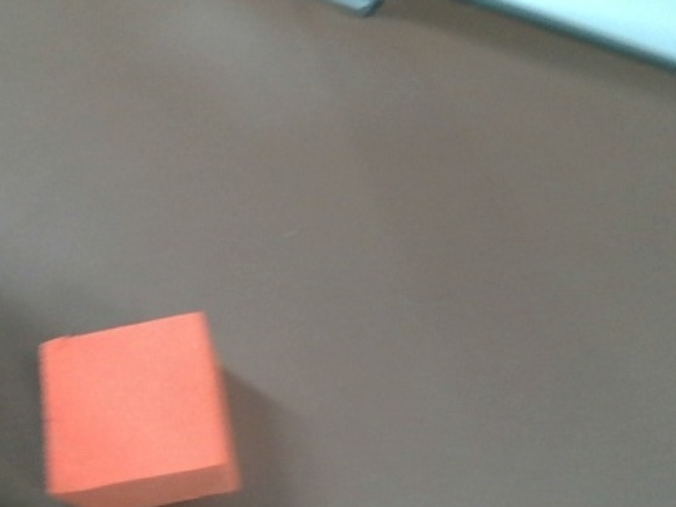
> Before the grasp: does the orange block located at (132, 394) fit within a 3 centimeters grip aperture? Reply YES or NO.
NO.
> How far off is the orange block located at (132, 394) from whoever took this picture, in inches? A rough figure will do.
9 inches.
